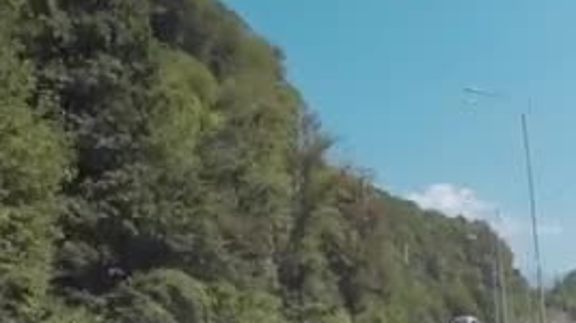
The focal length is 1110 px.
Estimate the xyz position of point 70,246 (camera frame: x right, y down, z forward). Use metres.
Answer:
(-8.76, 3.46, 45.67)

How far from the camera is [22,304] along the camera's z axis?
33044 millimetres

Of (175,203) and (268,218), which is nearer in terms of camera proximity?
(175,203)

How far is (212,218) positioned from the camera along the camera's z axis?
183ft

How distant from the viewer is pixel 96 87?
1882 inches

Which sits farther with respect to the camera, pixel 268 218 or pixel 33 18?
pixel 268 218

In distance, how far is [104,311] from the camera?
46121 millimetres

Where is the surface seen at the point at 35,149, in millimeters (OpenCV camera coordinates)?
(-7798, -350, 35306)

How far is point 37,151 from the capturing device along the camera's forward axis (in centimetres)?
3543

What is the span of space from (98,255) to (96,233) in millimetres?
1092

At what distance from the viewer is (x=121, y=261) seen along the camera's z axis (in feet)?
162

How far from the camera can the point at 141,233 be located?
4904 centimetres

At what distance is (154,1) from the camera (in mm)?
66349

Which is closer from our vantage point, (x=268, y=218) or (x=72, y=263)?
(x=72, y=263)

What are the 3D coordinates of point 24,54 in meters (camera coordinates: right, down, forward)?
(-10.39, -4.21, 45.32)

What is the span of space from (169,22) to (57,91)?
23.3 m

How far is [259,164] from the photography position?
239ft

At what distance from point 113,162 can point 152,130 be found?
7.80 feet

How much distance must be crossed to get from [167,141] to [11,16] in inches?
543

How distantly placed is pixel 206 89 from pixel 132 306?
24.8 m

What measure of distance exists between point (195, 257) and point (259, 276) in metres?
21.4
